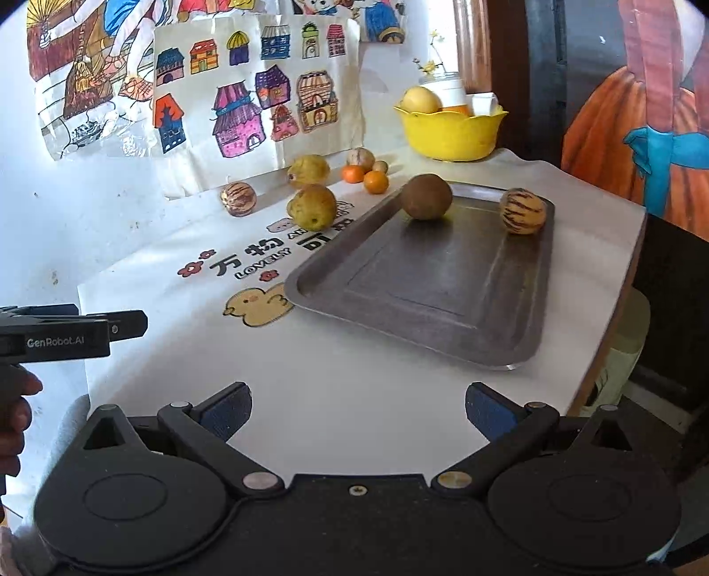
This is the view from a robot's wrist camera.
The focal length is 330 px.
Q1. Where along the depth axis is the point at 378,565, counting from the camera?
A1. The z-distance from the camera to the point at 378,565 is 0.037 metres.

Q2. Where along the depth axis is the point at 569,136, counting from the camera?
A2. The z-distance from the camera to the point at 569,136 is 0.632 metres.

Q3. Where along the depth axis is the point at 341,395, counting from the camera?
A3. The z-distance from the camera to the point at 341,395 is 0.203 metres.

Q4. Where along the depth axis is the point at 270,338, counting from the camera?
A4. The z-distance from the camera to the point at 270,338 is 0.248 metres.

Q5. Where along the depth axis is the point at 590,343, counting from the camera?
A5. The z-distance from the camera to the point at 590,343 is 0.206 metres.

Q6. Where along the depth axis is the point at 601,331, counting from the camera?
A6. The z-distance from the camera to the point at 601,331 is 0.213 metres.

